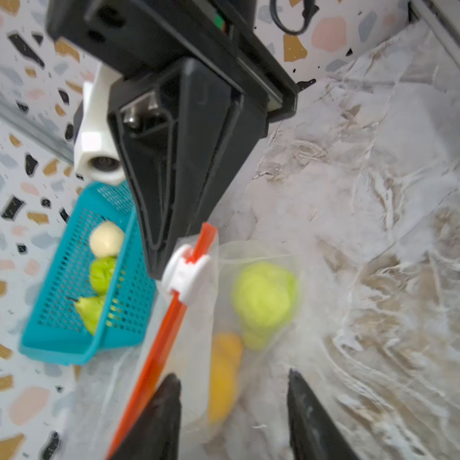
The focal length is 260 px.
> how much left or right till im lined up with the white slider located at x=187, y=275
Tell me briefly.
1.9 cm to the left, roughly.
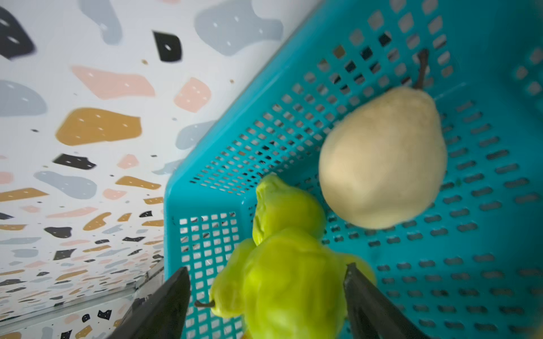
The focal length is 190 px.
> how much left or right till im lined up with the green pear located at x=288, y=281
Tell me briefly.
1.3 cm to the right, roughly.
